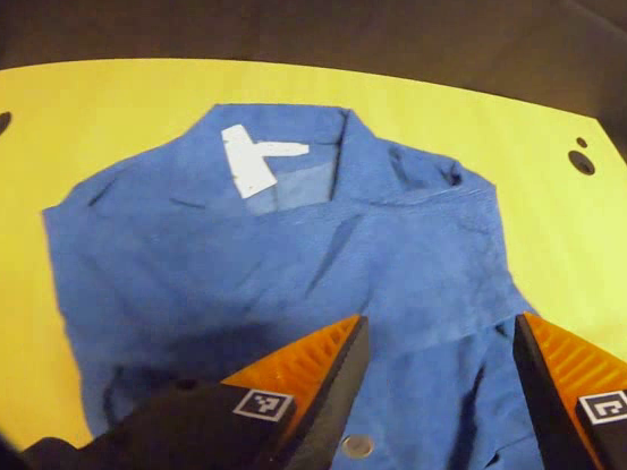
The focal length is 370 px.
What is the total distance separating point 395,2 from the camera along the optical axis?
0.320m

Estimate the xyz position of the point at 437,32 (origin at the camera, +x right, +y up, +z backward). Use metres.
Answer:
(0.129, 0.275, -0.350)

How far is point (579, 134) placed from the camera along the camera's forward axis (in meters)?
0.452

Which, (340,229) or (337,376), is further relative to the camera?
(340,229)

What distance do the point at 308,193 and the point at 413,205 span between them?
0.327 ft

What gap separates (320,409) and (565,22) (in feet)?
1.640

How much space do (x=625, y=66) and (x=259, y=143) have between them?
1.772 ft

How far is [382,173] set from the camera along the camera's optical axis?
1.154 feet

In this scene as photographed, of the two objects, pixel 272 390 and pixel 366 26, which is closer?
pixel 272 390

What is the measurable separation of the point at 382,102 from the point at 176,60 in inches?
11.59

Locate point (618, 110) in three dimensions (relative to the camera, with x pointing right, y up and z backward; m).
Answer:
(0.526, 0.252, -0.436)

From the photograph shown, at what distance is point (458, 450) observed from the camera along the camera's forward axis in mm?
219

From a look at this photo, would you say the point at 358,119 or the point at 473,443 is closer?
the point at 473,443

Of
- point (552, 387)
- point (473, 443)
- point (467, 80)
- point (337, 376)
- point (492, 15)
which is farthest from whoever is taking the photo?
point (467, 80)

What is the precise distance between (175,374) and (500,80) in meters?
0.550

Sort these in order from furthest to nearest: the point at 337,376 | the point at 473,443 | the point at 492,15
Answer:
the point at 492,15
the point at 473,443
the point at 337,376

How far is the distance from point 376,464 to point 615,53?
627 millimetres

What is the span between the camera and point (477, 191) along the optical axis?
34.2 cm

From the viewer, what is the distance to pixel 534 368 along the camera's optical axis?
96 millimetres

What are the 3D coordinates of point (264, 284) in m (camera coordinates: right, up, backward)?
(-0.040, -0.044, -0.283)

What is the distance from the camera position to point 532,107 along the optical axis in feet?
1.515

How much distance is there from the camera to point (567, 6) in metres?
0.265

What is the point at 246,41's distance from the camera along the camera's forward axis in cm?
39.7
